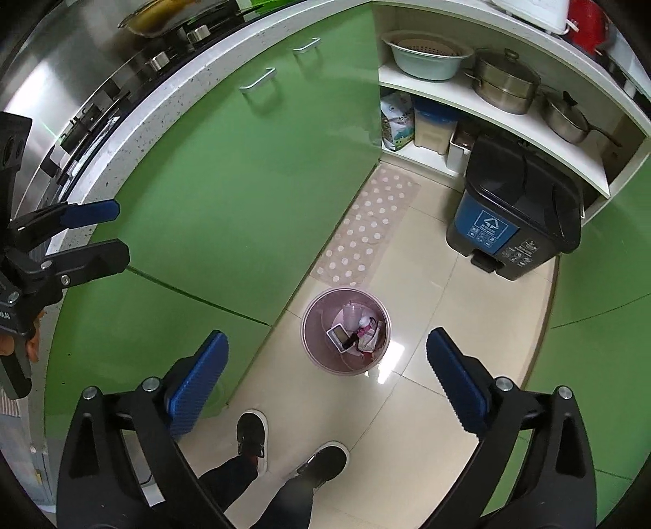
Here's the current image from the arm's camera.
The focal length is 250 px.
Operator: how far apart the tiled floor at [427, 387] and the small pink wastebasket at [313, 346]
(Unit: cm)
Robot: 43.2
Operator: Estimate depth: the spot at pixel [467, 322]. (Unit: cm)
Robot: 76.2
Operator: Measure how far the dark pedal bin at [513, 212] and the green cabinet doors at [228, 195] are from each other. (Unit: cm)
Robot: 65.3
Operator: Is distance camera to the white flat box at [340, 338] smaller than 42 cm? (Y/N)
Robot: N.
